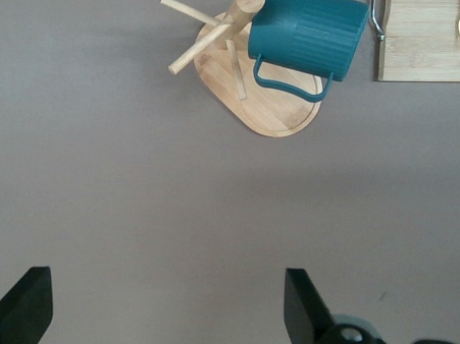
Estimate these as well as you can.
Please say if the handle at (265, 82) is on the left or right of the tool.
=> right
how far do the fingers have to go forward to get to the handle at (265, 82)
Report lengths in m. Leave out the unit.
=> 0.226
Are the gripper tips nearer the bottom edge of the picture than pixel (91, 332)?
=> no
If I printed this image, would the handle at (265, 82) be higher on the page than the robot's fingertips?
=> yes
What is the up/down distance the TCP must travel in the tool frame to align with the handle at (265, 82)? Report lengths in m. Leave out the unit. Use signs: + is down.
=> -0.101
